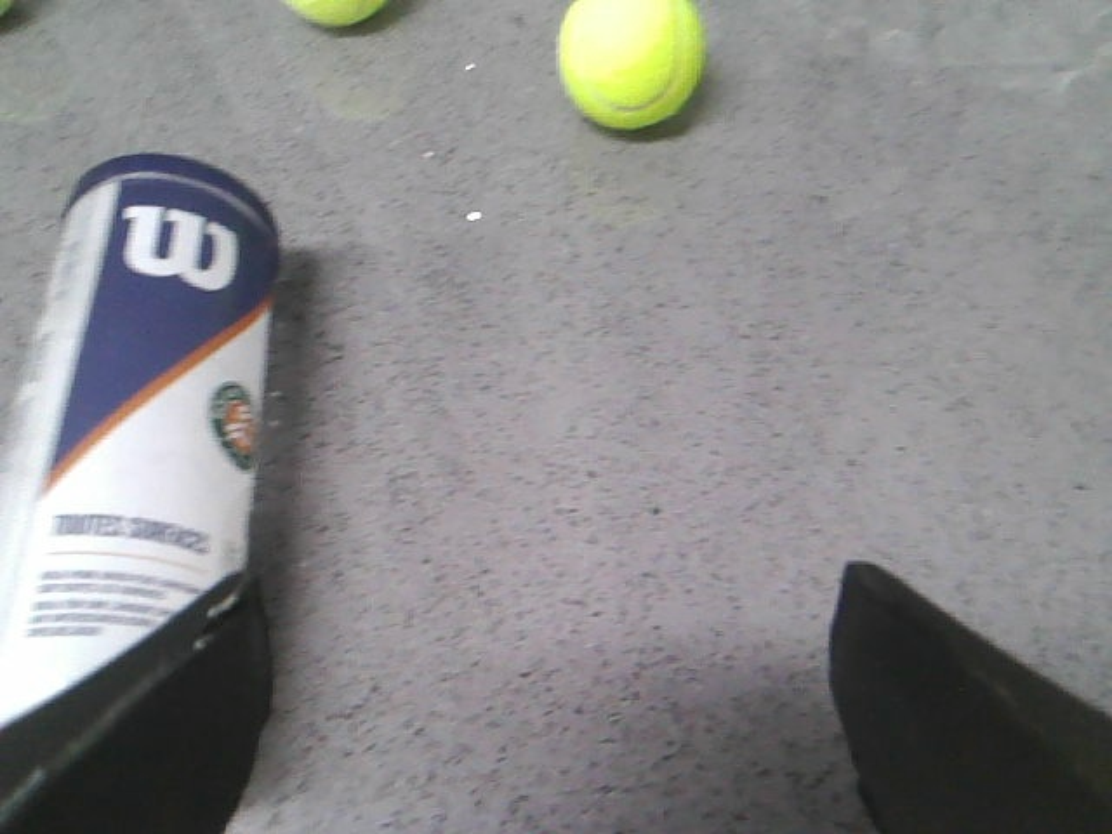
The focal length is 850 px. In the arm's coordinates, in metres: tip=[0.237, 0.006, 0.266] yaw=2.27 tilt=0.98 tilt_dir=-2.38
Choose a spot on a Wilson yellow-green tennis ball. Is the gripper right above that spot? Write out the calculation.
Wilson yellow-green tennis ball: at (631, 52)
Going straight down, the gripper lands at: (634, 830)
Offset right in the image ≈ 0.022 m
Offset up in the image ≈ 0.293 m
Image right, in the arm's axes = (cos(yaw), sin(yaw)) = (cos(2.27), sin(2.27)) = (-0.644, 0.765)
Image up, in the arm's axes = (-sin(yaw), cos(yaw)) = (-0.765, -0.644)
Move = offset right × image right + offset up × image up = 0.022 × (-0.644, 0.765) + 0.293 × (-0.765, -0.644) = (-0.238, -0.172) m
Goal = tip + move = (0.237, 0.006) + (-0.238, -0.172) = (-0.001, -0.166) m
Length of the move = √((-0.238)² + (-0.172)²) = 0.294 m
Lined up (within 0.02 m)? 0.294 ≥ 0.02, so no
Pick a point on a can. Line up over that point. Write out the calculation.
Can: at (129, 473)
Going straight down, the gripper lands at: (634, 830)
Offset right in the image ≈ -0.134 m
Offset up in the image ≈ 0.085 m
Image right, in the arm's axes = (cos(yaw), sin(yaw)) = (cos(2.27), sin(2.27)) = (-0.644, 0.765)
Image up, in the arm's axes = (-sin(yaw), cos(yaw)) = (-0.765, -0.644)
Move = offset right × image right + offset up × image up = -0.134 × (-0.644, 0.765) + 0.085 × (-0.765, -0.644) = (0.021, -0.157) m
Goal = tip + move = (0.237, 0.006) + (0.021, -0.157) = (0.258, -0.151) m
Length of the move = √(0.021² + (-0.157)²) = 0.158 m
Lined up before moving (within 0.02 m)? 0.158 ≥ 0.02, so no
